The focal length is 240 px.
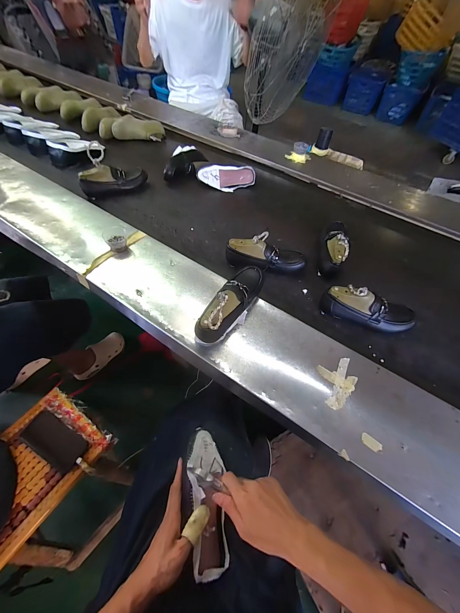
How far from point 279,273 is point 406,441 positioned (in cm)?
49.5

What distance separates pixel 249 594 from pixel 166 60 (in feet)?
7.69

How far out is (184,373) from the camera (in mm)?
1056

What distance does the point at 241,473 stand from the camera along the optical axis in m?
0.52

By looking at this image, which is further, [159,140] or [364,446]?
[159,140]

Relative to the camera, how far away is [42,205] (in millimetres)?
820

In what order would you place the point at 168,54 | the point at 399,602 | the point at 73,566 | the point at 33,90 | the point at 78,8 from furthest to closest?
the point at 78,8 → the point at 168,54 → the point at 33,90 → the point at 73,566 → the point at 399,602

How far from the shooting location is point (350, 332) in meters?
0.65

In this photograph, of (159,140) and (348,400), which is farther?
(159,140)

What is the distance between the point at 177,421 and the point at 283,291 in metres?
0.47

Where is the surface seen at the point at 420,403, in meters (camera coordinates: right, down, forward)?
(0.396, 0.203, 0.506)

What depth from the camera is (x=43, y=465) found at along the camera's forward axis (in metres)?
0.61

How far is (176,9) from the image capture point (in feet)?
4.42

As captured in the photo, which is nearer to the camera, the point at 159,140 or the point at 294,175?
the point at 294,175

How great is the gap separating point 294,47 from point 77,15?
1.75 metres

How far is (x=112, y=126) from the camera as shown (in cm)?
112.8

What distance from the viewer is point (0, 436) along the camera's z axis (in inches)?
24.85

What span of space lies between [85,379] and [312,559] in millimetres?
1151

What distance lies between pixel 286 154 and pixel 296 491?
140.5 cm

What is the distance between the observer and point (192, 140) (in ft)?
3.89

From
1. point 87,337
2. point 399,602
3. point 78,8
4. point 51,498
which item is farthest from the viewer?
point 78,8

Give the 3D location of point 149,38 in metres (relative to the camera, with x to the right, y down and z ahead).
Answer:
(-0.458, -1.522, 1.378)

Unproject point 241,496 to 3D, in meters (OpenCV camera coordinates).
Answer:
(0.018, 0.310, 0.397)
